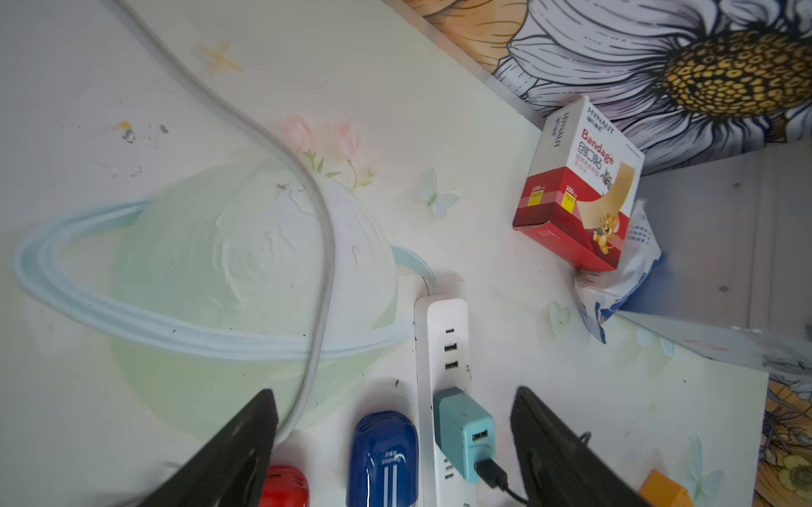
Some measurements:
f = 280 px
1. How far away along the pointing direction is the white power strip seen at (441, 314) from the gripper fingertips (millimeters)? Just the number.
126
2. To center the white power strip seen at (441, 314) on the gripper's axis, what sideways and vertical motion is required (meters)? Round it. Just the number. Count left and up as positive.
[-0.04, -0.07]
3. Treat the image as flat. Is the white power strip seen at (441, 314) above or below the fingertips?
above
